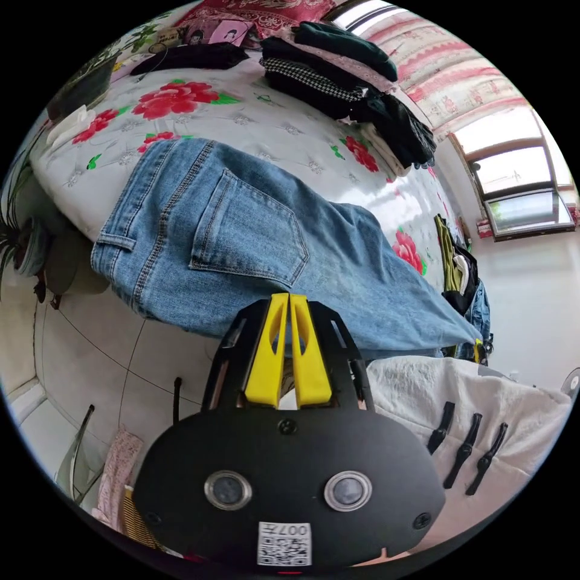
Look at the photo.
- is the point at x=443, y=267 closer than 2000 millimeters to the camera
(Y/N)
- Y
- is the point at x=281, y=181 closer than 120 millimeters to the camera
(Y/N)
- N
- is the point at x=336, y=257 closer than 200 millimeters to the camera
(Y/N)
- N
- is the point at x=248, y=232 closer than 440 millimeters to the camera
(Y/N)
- Y
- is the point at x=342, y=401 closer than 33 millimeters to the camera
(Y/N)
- N
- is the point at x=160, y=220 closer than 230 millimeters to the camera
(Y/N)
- Y
